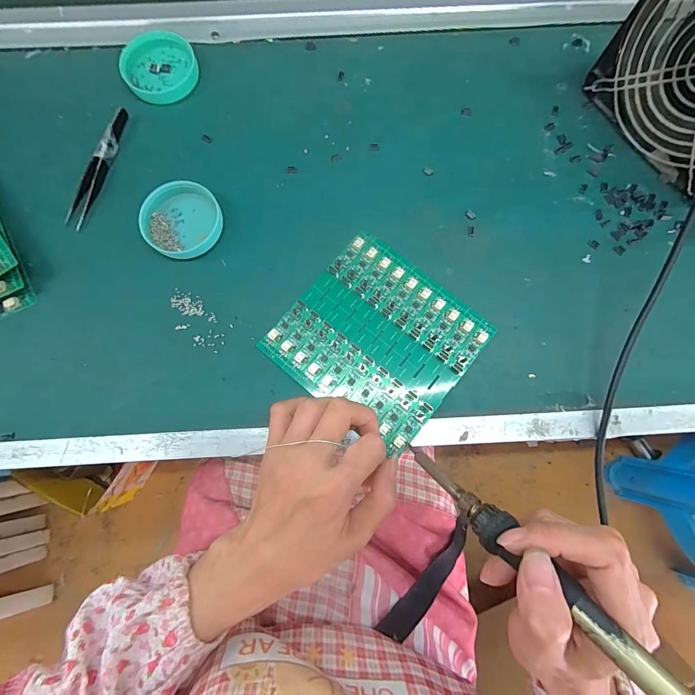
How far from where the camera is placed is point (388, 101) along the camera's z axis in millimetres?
322

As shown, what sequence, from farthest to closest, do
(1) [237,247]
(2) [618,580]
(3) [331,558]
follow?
(1) [237,247] > (3) [331,558] > (2) [618,580]

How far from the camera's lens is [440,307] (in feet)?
0.903

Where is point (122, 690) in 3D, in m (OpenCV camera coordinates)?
(-0.136, 0.207, 0.206)

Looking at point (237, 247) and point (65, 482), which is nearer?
point (237, 247)

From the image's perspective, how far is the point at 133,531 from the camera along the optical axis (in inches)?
40.08

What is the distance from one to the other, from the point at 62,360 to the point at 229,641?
0.807ft

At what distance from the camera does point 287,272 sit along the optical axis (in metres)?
0.290

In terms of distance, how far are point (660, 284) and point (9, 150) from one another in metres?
0.556

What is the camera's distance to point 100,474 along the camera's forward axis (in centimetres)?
95.6

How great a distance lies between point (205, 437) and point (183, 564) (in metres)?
0.084

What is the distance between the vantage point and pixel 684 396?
268 millimetres

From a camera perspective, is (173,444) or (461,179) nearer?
(173,444)

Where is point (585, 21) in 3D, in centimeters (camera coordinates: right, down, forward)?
(23.4, -32.1, 33.6)

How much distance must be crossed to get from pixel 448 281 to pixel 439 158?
119mm

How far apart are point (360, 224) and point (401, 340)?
0.359ft

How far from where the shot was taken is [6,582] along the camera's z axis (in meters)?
0.852

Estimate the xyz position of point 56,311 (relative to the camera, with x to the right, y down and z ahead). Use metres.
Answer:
(-0.241, -0.029, 0.283)

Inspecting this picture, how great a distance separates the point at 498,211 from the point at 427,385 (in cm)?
16.7

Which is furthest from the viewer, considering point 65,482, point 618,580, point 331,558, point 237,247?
point 65,482

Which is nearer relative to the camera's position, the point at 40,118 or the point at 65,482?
the point at 40,118

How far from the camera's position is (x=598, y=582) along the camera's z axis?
6.18 inches

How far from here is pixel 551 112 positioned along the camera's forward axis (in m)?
0.317
